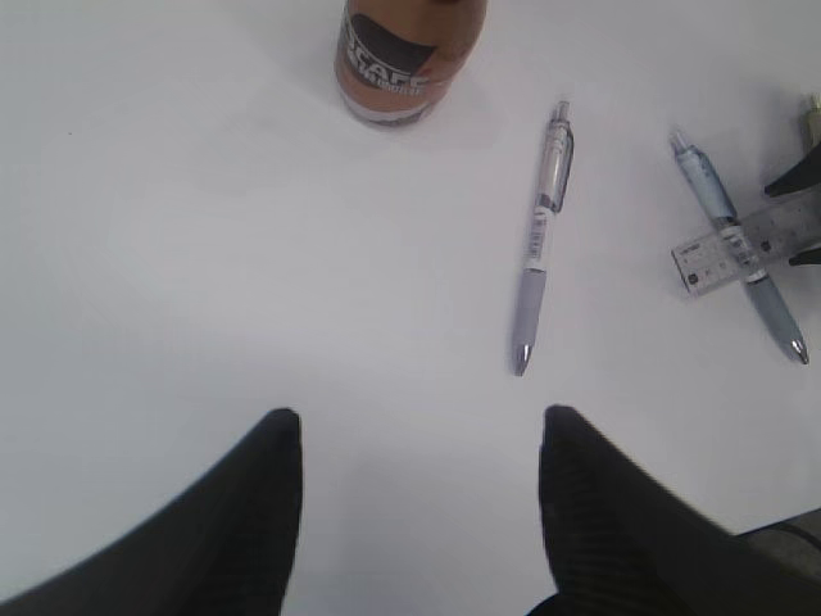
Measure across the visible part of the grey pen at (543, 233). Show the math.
Physical size ≈ 14.2 cm
Edges: (519, 375), (566, 103)
Apparent size = √((566 - 519)² + (375 - 103)²) = 276 px
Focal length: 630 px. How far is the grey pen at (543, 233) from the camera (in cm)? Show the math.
Depth = focal length × physical size / apparent size = 630 × 14.2 / 276 = 32.4 cm
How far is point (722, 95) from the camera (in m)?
0.35
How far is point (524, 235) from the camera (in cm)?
31.9
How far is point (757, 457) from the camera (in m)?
0.33
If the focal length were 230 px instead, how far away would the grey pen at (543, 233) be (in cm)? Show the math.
Depth = focal length × physical size / apparent size = 230 × 14.2 / 276 = 11.8 cm
